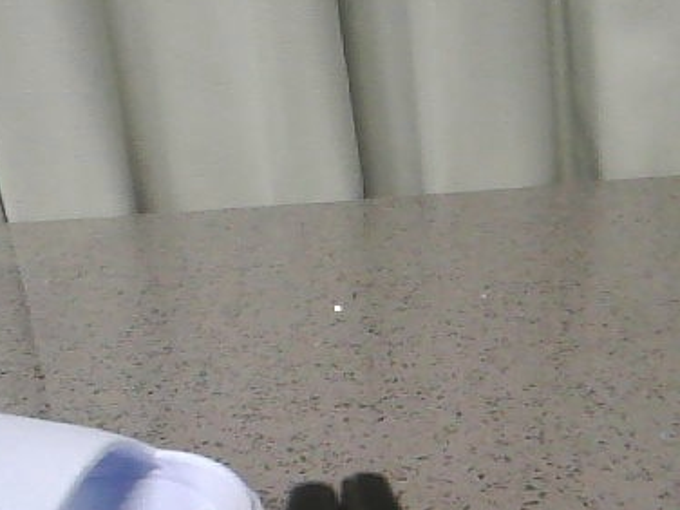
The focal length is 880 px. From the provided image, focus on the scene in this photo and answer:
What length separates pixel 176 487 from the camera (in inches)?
10.40

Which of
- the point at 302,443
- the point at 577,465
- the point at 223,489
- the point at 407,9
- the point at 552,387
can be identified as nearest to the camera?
the point at 223,489

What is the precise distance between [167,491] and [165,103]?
1.417 ft

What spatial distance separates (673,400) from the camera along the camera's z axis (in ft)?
1.08

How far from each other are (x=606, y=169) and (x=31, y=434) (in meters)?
0.49

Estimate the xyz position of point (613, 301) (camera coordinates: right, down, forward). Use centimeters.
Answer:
(13.1, 2.2, 42.3)

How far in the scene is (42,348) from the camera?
0.43m

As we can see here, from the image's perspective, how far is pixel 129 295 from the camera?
490mm

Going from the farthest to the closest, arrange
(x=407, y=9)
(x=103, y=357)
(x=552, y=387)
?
(x=407, y=9) → (x=103, y=357) → (x=552, y=387)

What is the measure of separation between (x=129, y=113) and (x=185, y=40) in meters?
0.07

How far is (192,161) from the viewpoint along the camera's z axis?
657 mm

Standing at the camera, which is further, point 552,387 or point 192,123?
point 192,123

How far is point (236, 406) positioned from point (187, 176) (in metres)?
0.34

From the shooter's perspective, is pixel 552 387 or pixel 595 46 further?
pixel 595 46

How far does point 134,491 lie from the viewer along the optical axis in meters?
0.26

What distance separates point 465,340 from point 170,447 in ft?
0.46

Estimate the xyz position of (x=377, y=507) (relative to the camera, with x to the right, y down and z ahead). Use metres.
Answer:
(0.004, 0.029, 0.102)

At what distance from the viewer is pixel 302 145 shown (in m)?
0.63

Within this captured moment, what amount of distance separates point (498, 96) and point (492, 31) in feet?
0.14

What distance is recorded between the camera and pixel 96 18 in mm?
625

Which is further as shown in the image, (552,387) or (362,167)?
(362,167)

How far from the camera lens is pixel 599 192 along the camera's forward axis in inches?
23.78

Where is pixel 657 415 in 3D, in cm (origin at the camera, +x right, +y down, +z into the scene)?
(11.6, 5.8, 32.1)
